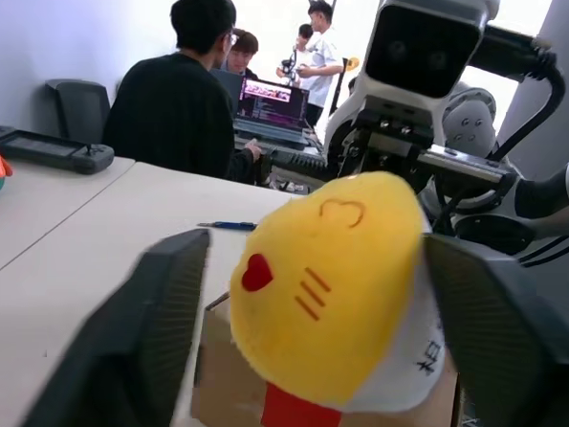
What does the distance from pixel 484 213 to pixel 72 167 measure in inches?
23.19

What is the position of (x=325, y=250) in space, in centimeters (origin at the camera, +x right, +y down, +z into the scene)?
(1.0, 0.9, 9.2)

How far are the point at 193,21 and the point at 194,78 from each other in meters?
0.169

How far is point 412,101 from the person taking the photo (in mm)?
178

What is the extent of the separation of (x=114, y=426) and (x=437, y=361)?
3.11 inches

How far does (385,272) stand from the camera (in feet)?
0.301

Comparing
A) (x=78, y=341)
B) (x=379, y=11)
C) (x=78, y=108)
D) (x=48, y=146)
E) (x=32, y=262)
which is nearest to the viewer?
(x=78, y=341)

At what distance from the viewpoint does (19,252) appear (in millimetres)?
361

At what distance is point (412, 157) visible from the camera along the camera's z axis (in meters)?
0.180

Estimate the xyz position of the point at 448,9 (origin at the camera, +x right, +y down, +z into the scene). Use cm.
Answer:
(6.7, -8.4, 15.3)

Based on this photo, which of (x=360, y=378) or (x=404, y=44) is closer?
(x=360, y=378)

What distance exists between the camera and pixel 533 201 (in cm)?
33.0

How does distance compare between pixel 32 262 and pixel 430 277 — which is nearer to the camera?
pixel 430 277

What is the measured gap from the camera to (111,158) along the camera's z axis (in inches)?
26.87

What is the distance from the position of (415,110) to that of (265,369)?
13.8 centimetres

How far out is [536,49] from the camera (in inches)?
6.79

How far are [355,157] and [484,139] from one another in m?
0.136

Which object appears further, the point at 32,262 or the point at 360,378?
the point at 32,262

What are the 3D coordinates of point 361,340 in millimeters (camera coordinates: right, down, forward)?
(18, 30, 90)

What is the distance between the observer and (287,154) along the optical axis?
0.220 meters

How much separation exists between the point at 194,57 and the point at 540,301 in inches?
43.12

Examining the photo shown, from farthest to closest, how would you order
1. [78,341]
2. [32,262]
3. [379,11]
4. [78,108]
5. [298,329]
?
[78,108] > [32,262] > [379,11] > [298,329] > [78,341]

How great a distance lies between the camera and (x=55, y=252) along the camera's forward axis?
374 millimetres
